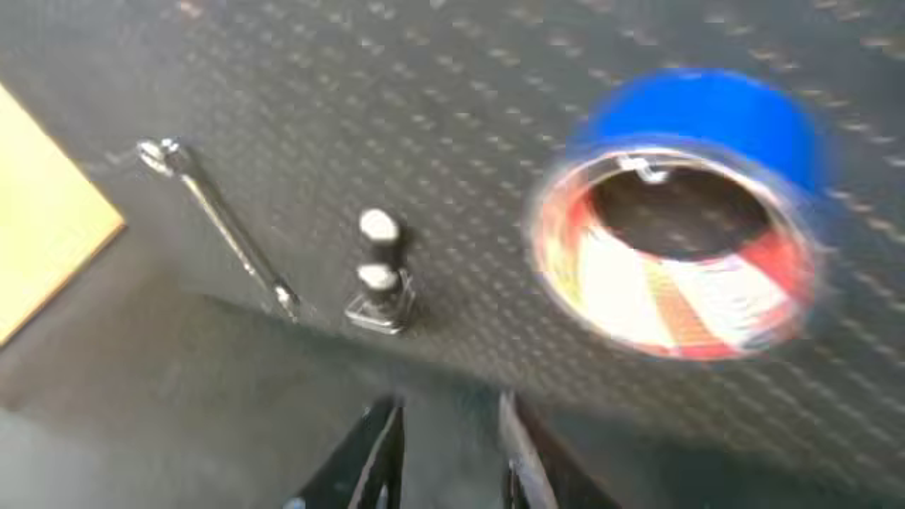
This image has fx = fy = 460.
The wrench at (219, 225) is the target. Which way does the blue tape roll at (679, 225) have to move in the image to reach it, right or left? Format: JSON
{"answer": "left"}
If the robot picked up the blue tape roll at (679, 225) and carried it to the wrench at (219, 225), would that object end up farther from the camera or closer to it than where it started? Format: JSON
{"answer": "farther"}
